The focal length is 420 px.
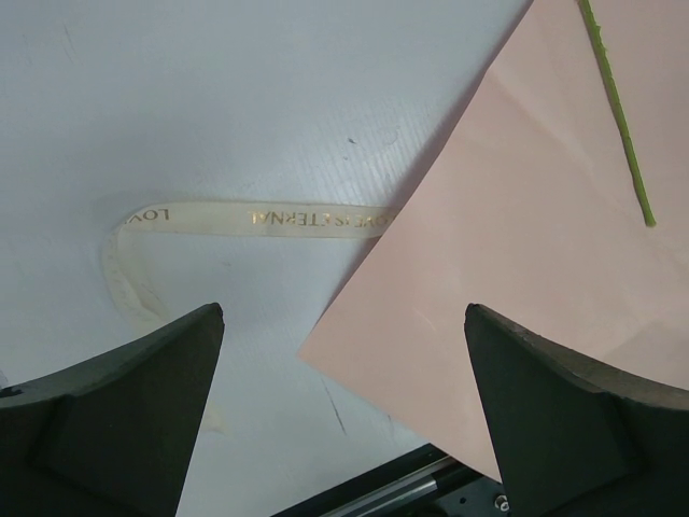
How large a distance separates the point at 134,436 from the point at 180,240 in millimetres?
224

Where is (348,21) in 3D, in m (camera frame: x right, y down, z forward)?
(0.001, -0.168, 0.289)

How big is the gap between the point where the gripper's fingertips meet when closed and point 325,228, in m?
0.171

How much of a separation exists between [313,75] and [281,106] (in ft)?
0.101

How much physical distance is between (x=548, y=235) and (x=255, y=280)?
0.244m

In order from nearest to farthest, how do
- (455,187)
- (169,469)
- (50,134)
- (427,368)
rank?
(169,469) < (50,134) < (455,187) < (427,368)

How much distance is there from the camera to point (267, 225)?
305mm

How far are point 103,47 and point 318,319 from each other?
0.230 meters

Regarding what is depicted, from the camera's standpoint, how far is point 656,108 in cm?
35.4

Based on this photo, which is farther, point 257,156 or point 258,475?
point 258,475

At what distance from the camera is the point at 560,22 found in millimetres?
320

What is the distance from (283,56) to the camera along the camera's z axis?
28.5cm

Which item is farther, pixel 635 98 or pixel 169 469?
pixel 635 98

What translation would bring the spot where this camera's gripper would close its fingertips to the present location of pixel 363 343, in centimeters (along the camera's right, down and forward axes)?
(1.5, 4.5, 18.8)

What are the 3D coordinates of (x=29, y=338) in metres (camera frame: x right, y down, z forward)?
(-0.217, 0.050, 0.287)

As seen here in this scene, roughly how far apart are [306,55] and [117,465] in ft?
0.905

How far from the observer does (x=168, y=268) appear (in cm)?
29.6

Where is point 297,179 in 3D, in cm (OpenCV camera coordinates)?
(-3.5, -6.2, 30.3)

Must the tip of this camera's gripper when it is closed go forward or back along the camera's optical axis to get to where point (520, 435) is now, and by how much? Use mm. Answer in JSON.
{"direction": "back", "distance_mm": 48}

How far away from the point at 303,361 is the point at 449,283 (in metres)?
0.133

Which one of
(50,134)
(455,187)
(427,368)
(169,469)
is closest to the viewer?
(169,469)

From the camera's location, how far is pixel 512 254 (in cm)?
35.1

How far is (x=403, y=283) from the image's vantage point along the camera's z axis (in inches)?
13.13

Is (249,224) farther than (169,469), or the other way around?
(249,224)

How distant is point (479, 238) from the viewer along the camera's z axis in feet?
1.117

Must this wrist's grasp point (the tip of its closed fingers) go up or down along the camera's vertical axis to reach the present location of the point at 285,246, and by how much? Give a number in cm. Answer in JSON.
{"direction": "up", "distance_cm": 3.1}

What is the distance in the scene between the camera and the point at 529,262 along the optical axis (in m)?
0.356
